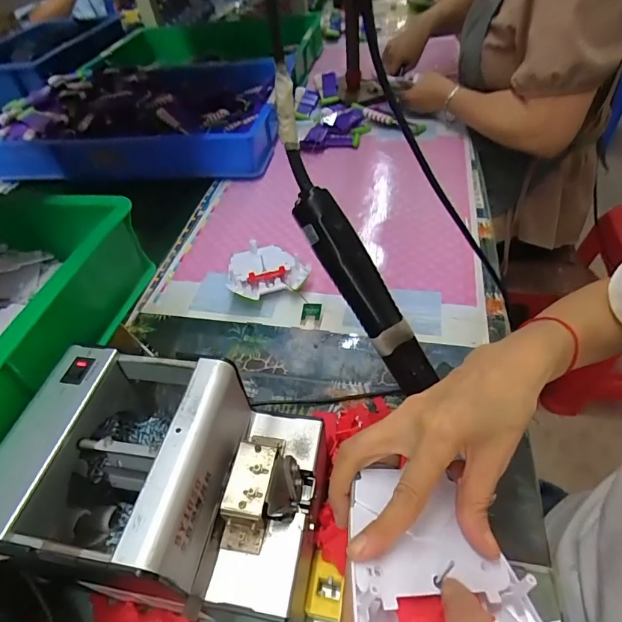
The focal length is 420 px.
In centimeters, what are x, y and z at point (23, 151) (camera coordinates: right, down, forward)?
(-49.5, -27.5, 72.2)

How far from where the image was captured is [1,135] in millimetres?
736

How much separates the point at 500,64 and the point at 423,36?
263 millimetres

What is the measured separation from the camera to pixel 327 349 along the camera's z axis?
17.90 inches

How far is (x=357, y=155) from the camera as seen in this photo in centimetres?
72.4

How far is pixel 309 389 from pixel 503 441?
0.716 feet

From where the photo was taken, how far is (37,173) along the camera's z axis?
75.4cm

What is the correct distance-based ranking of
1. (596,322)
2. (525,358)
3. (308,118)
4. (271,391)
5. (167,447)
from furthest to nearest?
1. (308,118)
2. (271,391)
3. (596,322)
4. (525,358)
5. (167,447)

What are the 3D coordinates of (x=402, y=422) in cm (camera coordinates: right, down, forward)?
(5.2, 6.3, 23.8)

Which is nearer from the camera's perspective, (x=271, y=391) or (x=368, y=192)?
(x=271, y=391)

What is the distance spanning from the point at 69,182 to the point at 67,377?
623mm

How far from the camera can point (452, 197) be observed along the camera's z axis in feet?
2.507

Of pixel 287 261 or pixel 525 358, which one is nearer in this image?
pixel 525 358

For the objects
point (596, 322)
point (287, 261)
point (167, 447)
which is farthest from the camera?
point (287, 261)

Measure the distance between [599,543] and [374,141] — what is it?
657 mm

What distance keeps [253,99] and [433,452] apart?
0.840m

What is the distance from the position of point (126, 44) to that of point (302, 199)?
1.104 metres

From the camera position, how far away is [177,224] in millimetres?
834

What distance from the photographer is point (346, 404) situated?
1.339 feet

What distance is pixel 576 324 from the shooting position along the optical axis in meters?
0.324

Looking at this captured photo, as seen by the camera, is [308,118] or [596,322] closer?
[596,322]

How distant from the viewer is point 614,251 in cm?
97.8

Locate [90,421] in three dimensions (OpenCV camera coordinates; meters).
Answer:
(-0.140, 0.070, 0.266)
